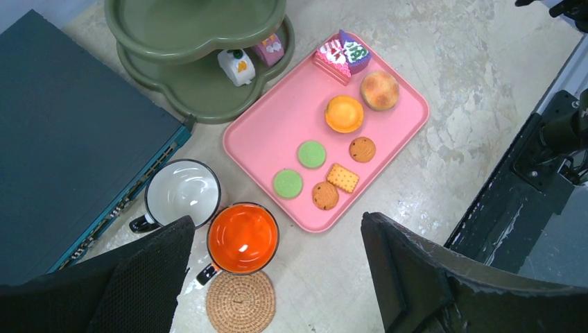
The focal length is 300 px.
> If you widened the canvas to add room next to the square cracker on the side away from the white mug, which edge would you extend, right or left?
Right
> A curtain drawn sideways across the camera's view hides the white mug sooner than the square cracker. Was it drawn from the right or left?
Left
